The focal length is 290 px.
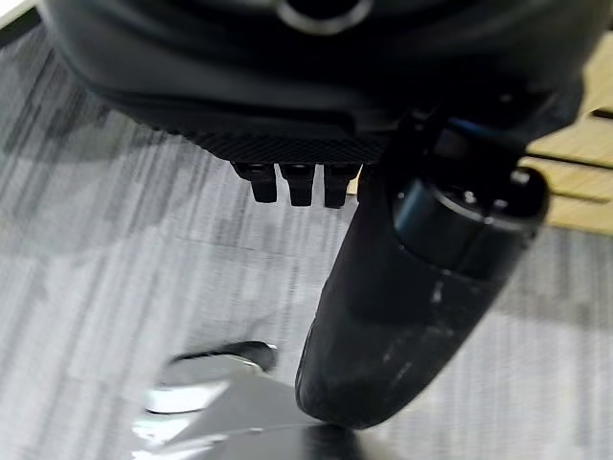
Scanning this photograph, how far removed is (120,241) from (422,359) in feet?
2.31

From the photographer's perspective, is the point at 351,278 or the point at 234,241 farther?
the point at 234,241

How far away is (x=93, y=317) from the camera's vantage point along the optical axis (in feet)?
1.86

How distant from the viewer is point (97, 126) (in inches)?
26.39

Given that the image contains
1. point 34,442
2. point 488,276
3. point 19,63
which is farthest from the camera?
point 19,63

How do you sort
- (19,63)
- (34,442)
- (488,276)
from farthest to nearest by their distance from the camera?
(19,63), (34,442), (488,276)

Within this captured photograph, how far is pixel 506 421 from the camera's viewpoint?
0.61 meters

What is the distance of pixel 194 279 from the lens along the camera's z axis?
1.993ft

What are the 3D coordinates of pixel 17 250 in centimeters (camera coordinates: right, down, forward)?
(-61.5, 1.7, 58.1)

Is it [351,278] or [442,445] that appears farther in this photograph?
[442,445]

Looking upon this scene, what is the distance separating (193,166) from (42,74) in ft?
1.44

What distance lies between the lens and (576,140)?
38.6cm

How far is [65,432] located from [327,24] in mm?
761

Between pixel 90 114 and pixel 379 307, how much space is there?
88.1 centimetres

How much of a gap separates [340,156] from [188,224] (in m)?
0.64

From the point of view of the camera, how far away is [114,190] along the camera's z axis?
2.090ft

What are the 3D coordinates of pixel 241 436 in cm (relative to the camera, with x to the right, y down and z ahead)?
(-4.1, 10.1, 15.1)

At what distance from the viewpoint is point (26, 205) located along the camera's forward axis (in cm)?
60.4

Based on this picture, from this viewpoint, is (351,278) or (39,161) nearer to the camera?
(351,278)

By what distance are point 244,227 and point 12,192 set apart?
1.608 feet

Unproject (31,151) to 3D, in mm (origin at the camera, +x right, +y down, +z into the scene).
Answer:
(-641, -199, 633)

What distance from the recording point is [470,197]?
0.05 metres

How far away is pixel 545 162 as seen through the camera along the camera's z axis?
437 millimetres
